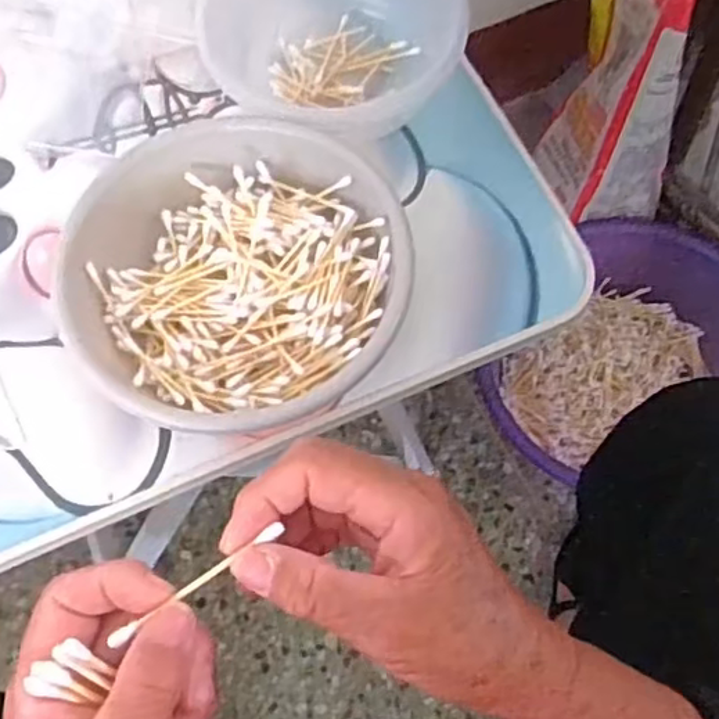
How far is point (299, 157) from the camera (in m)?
0.419
